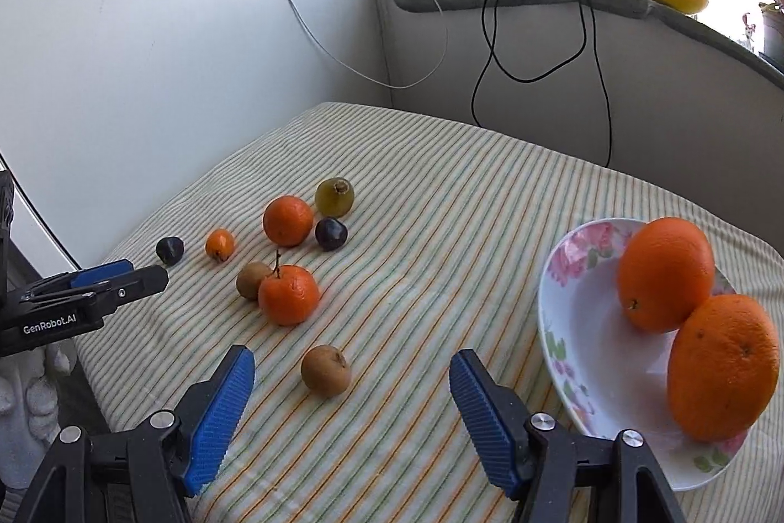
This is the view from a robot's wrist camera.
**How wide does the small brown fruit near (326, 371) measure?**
Around 0.025 metres.

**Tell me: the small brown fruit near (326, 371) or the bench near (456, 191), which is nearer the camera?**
The small brown fruit.

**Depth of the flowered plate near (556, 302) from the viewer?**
Around 0.155 metres.

